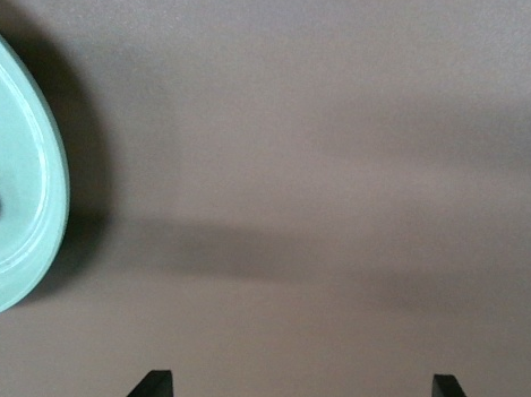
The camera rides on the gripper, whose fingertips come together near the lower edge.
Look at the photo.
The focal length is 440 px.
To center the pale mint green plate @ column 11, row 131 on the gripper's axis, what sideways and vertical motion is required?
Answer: 16.0cm left, then 10.8cm up
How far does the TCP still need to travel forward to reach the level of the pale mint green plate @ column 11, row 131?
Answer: 7.7cm
